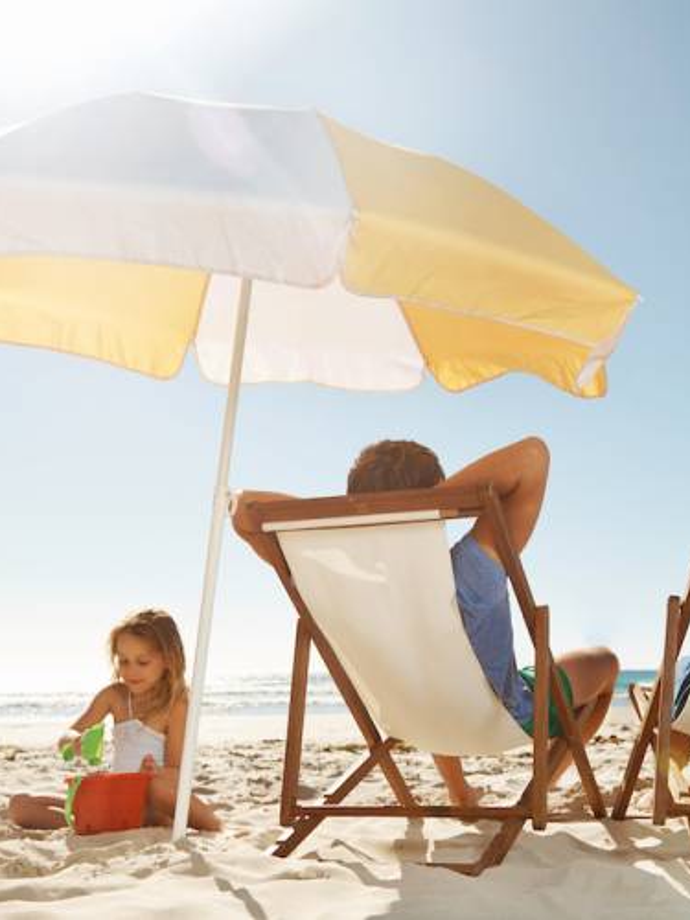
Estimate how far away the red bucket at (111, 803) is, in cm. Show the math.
Edges: (71, 803), (147, 803)
True span ≈ 25.9 cm
Span in pixels = 147 - 71 = 76 px
Focal length ≈ 1050 px
Depth = focal length × true span / span in pixels = 1050 × 25.9 / 76 = 357.8 cm
